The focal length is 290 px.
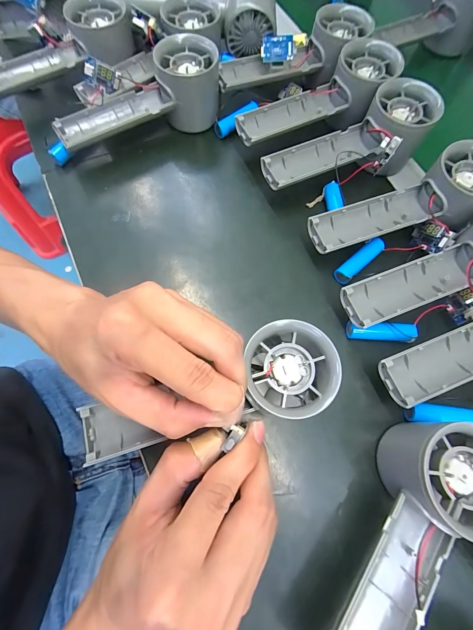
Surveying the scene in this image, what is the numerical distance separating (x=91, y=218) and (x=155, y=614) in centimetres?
27.4

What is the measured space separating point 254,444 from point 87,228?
23.4cm

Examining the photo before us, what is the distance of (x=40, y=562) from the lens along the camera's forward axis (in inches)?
10.17

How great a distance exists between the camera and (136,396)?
15.4 centimetres

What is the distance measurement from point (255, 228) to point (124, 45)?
220mm

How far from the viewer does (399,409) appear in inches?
8.50

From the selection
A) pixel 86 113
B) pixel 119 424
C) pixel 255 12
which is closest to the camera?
pixel 119 424

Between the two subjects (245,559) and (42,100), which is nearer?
(245,559)

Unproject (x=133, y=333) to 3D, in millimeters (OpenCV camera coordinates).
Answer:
(-46, 8, 131)

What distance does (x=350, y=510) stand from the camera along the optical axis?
194mm

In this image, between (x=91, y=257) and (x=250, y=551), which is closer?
(x=250, y=551)

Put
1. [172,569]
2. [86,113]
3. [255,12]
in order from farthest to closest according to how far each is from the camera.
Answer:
[255,12] → [86,113] → [172,569]

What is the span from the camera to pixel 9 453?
288 mm

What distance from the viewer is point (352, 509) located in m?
0.194

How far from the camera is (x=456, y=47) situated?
0.357 meters

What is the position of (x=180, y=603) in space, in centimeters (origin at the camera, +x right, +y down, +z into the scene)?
(-2.3, 11.8, 11.9)

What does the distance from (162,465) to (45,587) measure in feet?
0.752

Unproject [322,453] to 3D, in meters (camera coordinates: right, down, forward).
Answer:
(0.062, 0.100, 0.211)

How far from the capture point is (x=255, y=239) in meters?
0.267

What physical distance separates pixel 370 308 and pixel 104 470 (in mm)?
348

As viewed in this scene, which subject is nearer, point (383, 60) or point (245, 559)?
point (245, 559)

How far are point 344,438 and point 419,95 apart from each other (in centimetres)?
29.8

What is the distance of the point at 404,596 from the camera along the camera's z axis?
0.162m
